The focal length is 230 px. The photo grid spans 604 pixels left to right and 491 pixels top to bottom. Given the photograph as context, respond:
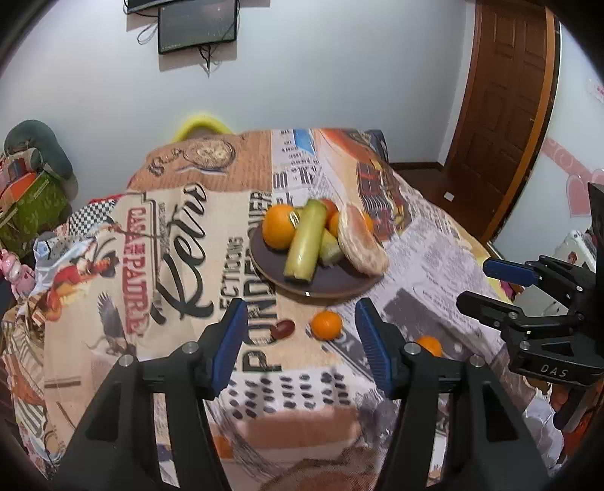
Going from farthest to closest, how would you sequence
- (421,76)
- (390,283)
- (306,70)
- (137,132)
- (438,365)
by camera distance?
(421,76), (306,70), (137,132), (390,283), (438,365)

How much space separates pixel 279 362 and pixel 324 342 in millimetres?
54

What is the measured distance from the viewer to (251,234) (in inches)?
12.99

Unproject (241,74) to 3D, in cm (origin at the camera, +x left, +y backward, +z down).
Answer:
(32.1, -96.1, -88.8)

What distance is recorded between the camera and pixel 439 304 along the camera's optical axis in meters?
0.277

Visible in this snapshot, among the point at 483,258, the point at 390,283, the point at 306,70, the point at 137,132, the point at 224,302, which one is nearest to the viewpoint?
the point at 224,302

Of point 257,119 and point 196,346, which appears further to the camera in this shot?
point 257,119

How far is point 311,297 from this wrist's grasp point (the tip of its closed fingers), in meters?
0.153

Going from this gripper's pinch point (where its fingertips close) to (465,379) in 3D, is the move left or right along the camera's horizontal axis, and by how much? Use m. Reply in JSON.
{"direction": "right", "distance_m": 0.056}

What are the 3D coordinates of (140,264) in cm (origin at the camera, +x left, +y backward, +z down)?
(23.6, -27.9, 3.2)

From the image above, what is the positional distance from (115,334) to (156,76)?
4.030 feet

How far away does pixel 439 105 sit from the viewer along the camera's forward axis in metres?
1.483

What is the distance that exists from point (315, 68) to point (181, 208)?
3.989ft

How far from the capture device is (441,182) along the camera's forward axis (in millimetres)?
1796

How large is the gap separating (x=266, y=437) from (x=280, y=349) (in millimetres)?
99

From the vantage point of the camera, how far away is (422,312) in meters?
0.270

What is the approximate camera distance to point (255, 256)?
0.972 ft

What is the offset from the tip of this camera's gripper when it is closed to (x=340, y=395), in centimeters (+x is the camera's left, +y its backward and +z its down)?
(-3.7, -5.9, 11.4)

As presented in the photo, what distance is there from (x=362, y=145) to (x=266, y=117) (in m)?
0.848

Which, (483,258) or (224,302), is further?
(483,258)

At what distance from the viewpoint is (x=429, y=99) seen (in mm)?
1417

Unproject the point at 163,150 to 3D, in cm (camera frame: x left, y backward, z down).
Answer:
(34.7, -47.1, -23.2)

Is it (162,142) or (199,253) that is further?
(162,142)

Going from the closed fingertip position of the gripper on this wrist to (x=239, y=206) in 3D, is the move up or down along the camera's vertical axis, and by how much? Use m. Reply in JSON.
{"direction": "up", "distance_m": 0.101}

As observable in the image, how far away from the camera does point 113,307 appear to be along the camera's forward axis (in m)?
0.219

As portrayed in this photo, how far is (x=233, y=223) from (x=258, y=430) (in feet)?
1.019

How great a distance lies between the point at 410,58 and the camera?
1.121 m
